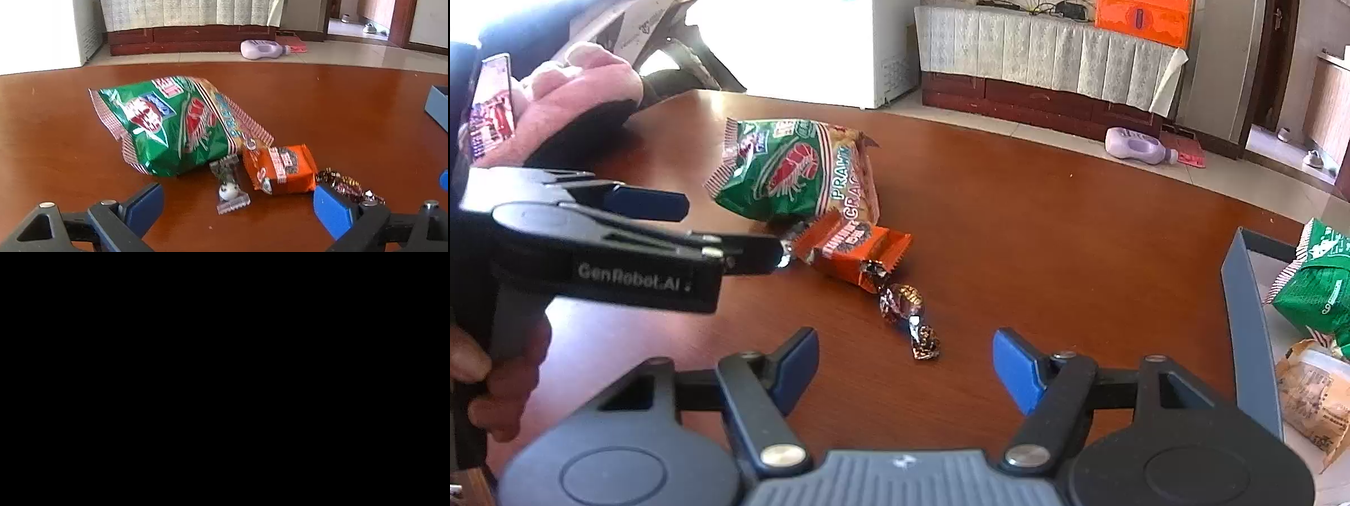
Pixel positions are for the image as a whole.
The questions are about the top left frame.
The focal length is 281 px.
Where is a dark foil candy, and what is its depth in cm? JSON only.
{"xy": [345, 183], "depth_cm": 20.6}
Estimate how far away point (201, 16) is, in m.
1.675
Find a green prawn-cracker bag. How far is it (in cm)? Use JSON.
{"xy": [173, 126], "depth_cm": 19.9}
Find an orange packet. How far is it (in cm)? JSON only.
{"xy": [280, 168], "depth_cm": 20.9}
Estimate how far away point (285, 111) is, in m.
0.322
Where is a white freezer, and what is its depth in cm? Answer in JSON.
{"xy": [41, 6], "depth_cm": 125.4}
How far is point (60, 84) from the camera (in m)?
0.366
